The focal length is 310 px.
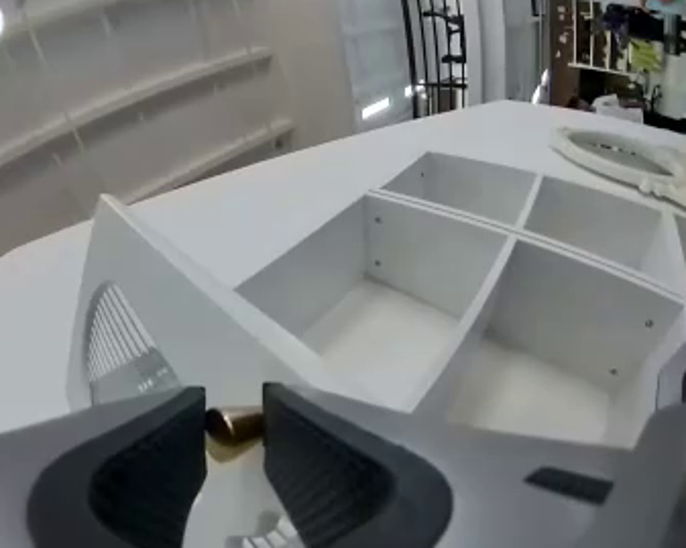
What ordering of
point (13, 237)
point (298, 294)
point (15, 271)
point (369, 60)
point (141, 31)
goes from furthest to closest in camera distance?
point (369, 60), point (141, 31), point (13, 237), point (15, 271), point (298, 294)

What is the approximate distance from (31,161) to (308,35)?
4.473m

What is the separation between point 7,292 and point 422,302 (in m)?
1.649

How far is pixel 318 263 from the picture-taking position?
2.110 ft

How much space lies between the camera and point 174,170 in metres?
3.761

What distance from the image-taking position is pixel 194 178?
3963mm

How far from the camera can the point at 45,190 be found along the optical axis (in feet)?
7.954

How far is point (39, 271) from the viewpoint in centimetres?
93.4

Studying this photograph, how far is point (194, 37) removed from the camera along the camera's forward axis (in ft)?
10.379

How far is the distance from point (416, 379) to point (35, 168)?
4.236 meters

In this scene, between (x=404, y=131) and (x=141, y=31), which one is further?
(x=141, y=31)

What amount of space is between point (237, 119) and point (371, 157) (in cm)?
380.5

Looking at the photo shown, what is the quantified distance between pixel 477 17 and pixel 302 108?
3096 mm

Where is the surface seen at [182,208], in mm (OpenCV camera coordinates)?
(-731, -303, 1259)

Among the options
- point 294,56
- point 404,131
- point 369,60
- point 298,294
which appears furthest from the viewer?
point 369,60

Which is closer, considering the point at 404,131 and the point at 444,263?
the point at 444,263

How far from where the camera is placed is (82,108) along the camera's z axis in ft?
7.925

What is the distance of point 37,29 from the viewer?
1.576m

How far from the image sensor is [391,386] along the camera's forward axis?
2.027 ft

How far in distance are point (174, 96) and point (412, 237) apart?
425.4 cm

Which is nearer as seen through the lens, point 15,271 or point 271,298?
point 271,298

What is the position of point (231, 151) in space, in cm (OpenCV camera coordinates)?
(-165.0, -191.6, 429.1)

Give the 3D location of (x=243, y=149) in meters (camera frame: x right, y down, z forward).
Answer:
(-1.477, -1.969, 4.389)
